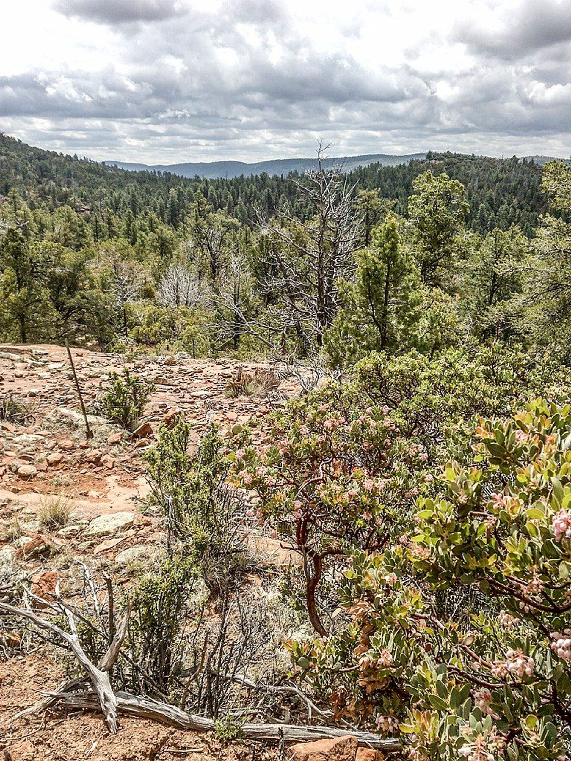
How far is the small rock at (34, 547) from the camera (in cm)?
389.5
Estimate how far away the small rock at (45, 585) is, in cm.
342.8
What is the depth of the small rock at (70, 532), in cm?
422.3
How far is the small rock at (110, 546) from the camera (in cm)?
409.0
